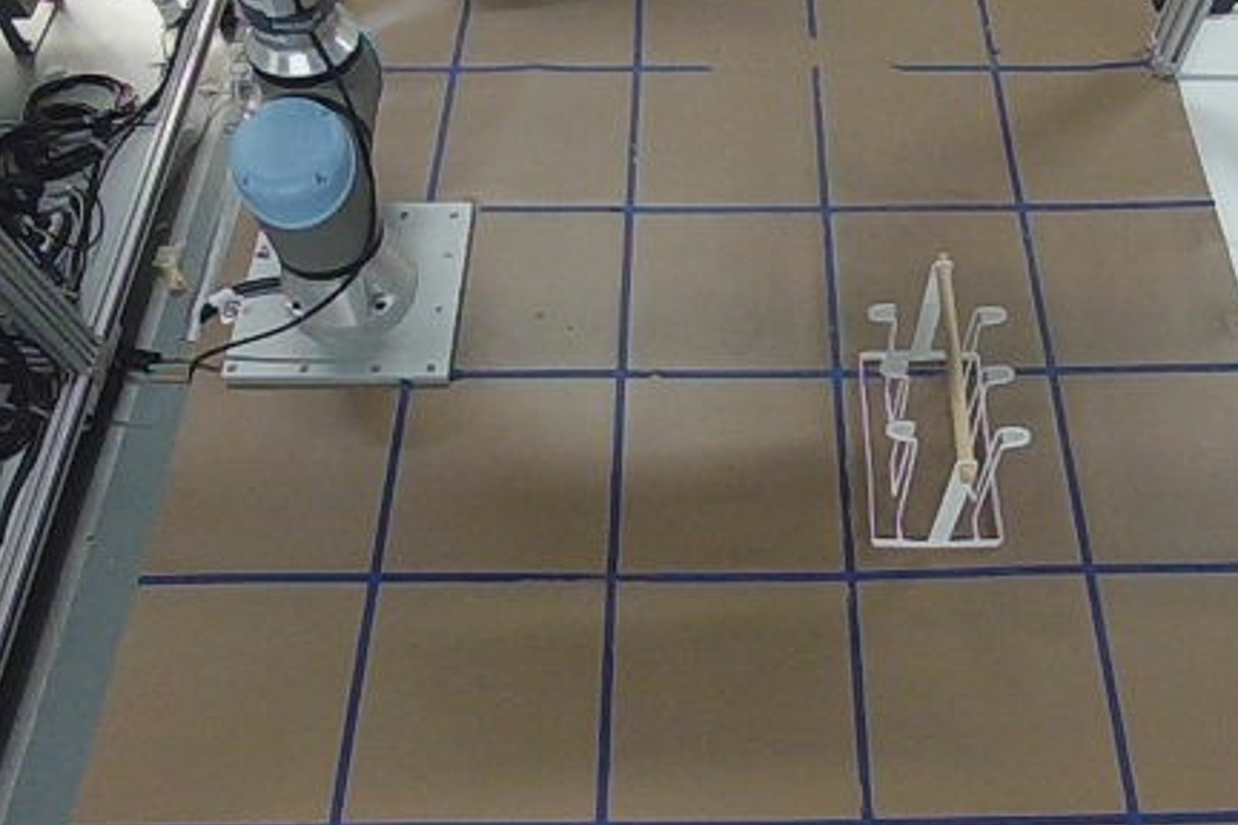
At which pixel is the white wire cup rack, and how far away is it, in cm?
(949, 433), 93.7 cm
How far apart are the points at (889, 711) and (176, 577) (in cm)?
72.0
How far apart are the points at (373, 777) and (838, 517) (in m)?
0.51
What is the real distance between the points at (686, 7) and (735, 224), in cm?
40.3
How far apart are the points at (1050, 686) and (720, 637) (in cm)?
31.8
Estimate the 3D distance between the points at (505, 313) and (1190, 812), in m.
0.87
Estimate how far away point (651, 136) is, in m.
1.36
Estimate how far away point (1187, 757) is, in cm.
97.2
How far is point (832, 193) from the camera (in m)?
1.31
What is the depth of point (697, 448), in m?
1.14
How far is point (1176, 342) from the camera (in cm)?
119.8
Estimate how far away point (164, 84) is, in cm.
232.7
